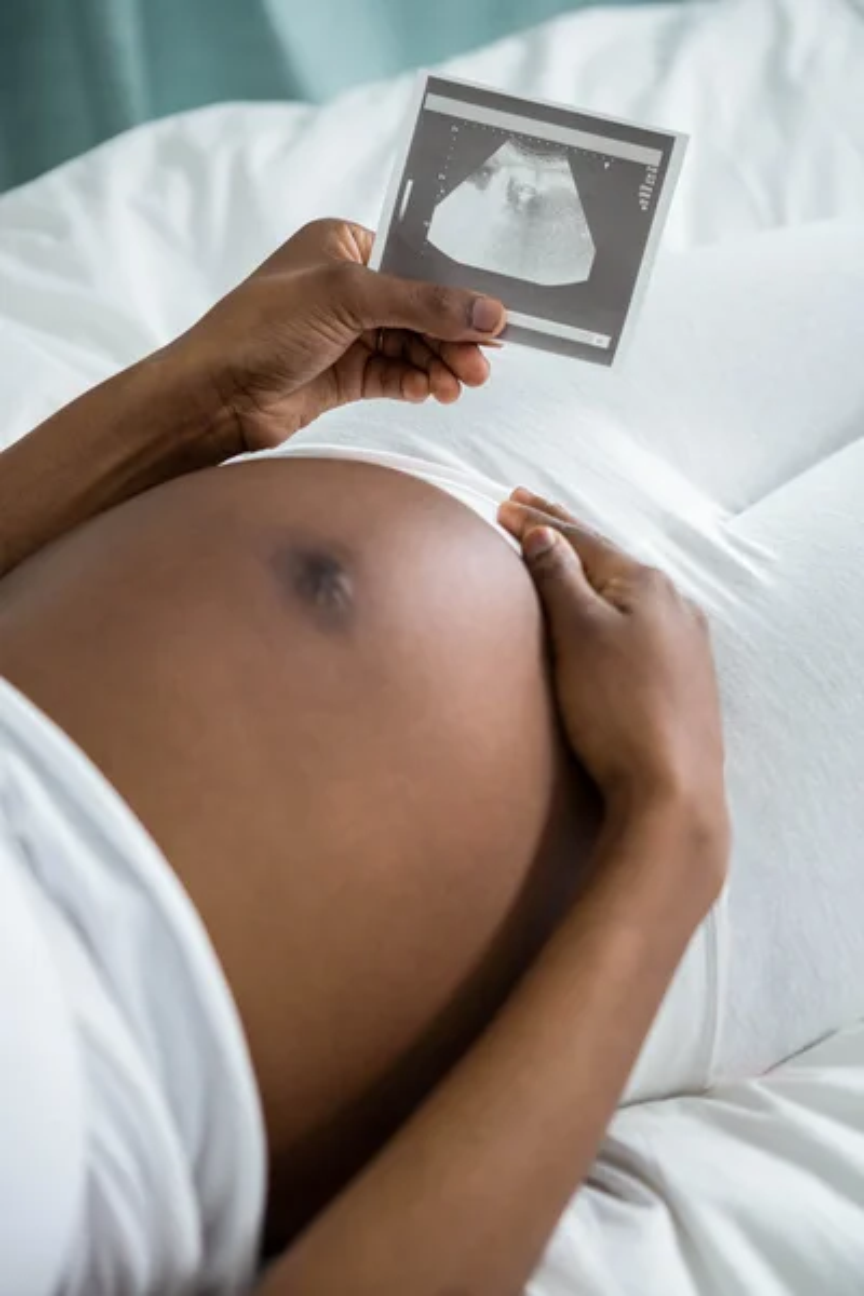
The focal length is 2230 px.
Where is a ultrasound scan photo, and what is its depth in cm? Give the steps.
Location: (530, 210)
Edges: (402, 147), (649, 271)
Span in pixels = sqrt((649 - 402)^2 + (271 - 147)^2) = 276 px
Real span ≈ 10.3 cm
Depth = focal length * real span / span in pixels = 2230 * 10.3 / 276 = 83.2 cm
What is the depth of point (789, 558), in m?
0.817
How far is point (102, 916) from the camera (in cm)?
62.3
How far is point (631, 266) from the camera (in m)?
0.832
